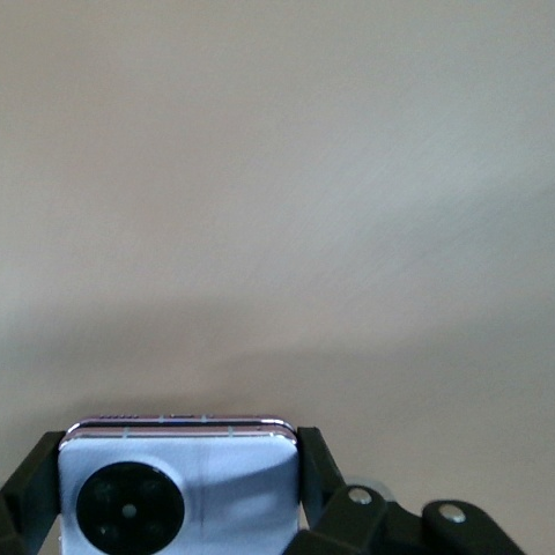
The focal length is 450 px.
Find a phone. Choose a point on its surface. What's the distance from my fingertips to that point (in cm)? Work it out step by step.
Where the fingertips would meet: at (182, 442), depth ~ 16.4 cm
Phone: at (187, 485), depth ~ 13.9 cm
Ahead = object depth - fingertip depth = 13.9 - 16.4 = -2.5 cm
Right of the fingertips ~ 0.3 cm
Down from the fingertips ~ 0.5 cm
Straight-line distance = sqrt(ahead**2 + right**2 + down**2) = sqrt((-2.5)**2 + 0.3**2 + 0.5**2) = 2.6 cm
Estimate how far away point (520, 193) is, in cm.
22.5
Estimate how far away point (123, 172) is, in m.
0.232
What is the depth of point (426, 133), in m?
0.227
